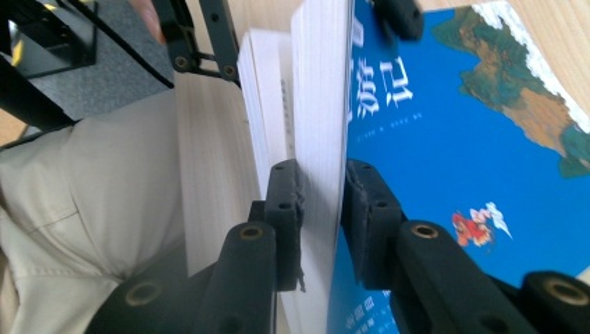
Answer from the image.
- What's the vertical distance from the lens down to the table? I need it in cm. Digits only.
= 24.2
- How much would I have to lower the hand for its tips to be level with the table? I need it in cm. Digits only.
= 13.2
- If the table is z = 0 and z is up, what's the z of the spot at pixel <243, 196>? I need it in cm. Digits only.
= 0.0
